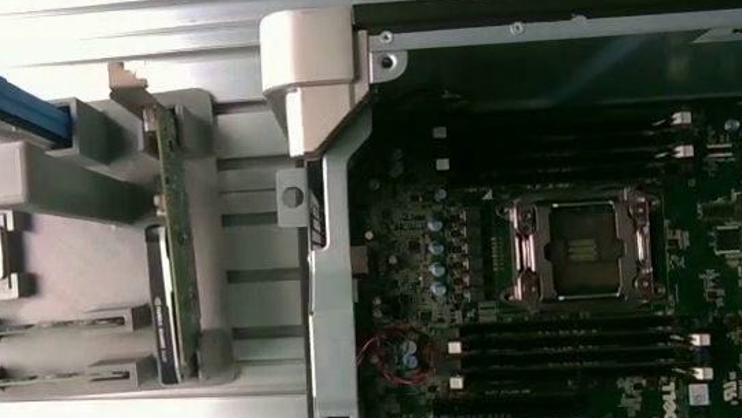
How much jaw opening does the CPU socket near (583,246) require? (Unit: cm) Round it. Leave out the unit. 8
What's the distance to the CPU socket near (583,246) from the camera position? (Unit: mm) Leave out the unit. 343
